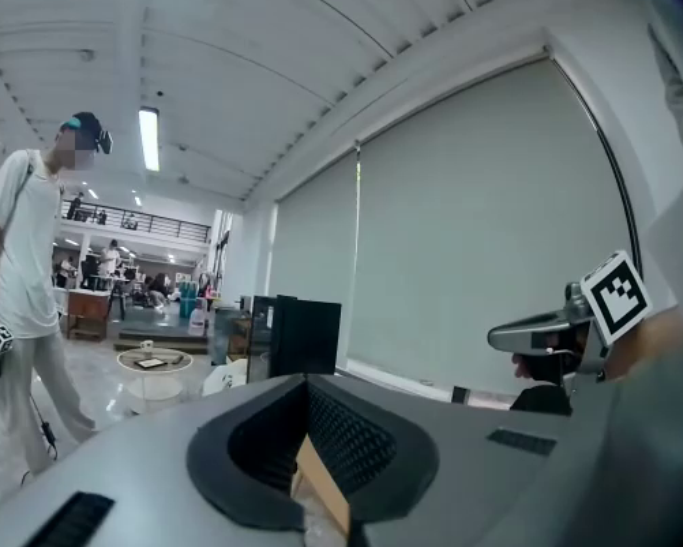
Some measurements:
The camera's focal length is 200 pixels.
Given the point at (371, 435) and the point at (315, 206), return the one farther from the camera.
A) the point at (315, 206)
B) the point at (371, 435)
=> A
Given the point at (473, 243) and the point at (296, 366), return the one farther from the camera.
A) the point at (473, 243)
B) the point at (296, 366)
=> A
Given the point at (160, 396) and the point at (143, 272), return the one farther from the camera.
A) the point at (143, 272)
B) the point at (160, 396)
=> A
